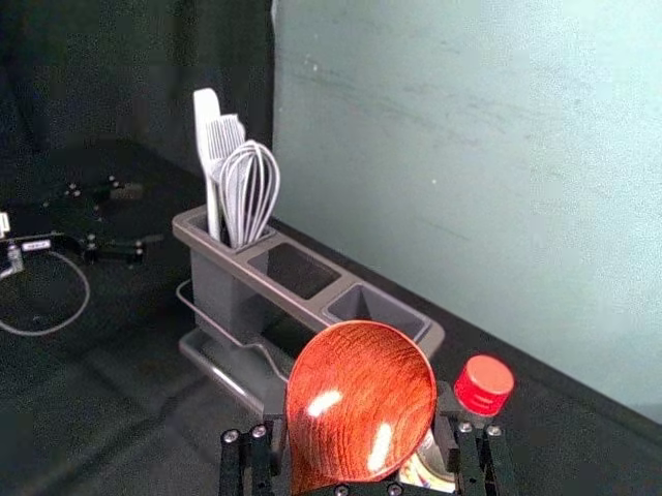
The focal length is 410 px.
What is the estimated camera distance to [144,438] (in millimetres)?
351

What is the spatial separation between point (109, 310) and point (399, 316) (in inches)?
13.44

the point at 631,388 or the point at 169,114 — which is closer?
the point at 631,388

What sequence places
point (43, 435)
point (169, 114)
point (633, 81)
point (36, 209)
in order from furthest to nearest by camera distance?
point (169, 114), point (633, 81), point (36, 209), point (43, 435)

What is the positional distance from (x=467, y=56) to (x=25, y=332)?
72.2 cm

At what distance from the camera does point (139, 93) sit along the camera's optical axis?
31.75 inches

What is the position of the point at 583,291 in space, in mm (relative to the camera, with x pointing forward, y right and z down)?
(720, 452, 77)

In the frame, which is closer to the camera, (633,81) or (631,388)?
(633,81)

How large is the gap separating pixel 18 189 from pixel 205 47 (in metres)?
0.440

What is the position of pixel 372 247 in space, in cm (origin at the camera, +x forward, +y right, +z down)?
(95.7, 10.0, -0.4)

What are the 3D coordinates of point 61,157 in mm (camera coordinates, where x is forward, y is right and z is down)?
(744, -495, -169)

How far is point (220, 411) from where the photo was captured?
1.248 feet

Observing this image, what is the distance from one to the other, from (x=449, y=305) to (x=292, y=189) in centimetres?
47.2

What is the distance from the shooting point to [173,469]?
335 millimetres

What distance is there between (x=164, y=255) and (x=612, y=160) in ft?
2.217

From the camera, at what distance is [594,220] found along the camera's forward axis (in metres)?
0.666

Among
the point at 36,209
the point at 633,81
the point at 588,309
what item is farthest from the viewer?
the point at 588,309

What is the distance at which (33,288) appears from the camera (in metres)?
0.467

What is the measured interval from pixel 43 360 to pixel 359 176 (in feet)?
2.183

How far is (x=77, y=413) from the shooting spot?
35.9 centimetres

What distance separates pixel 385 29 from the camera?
0.734 m

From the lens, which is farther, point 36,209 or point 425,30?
point 425,30

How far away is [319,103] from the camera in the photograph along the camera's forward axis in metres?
0.881
